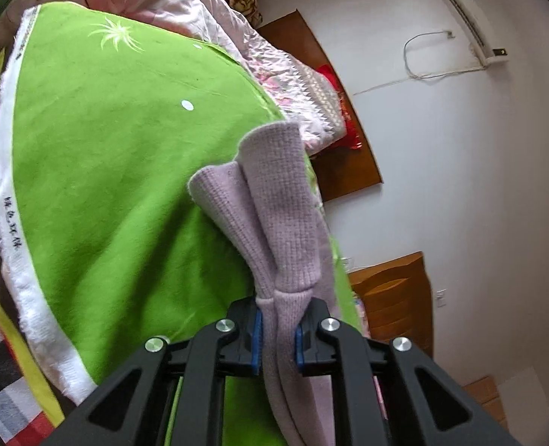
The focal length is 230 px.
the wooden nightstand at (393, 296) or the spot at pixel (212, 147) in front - The spot at pixel (212, 147)
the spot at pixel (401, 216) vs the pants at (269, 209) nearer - The pants at (269, 209)
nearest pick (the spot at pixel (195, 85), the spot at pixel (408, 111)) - The spot at pixel (195, 85)
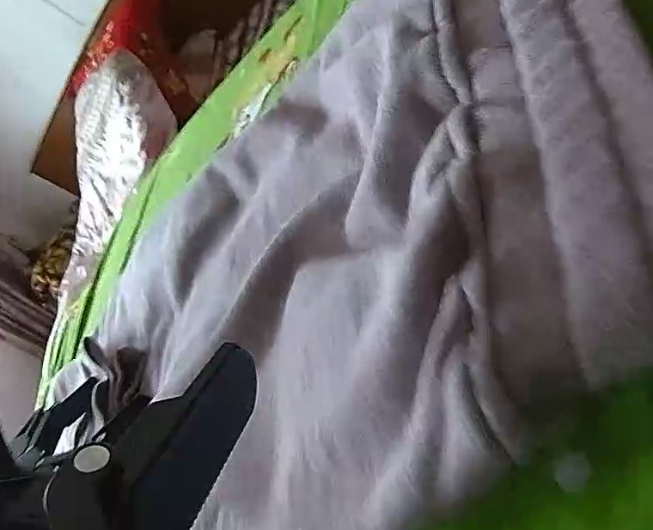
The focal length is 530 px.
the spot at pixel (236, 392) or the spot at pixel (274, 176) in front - The spot at pixel (236, 392)
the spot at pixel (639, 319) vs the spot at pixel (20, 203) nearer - The spot at pixel (639, 319)
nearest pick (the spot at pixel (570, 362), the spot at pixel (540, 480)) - The spot at pixel (570, 362)
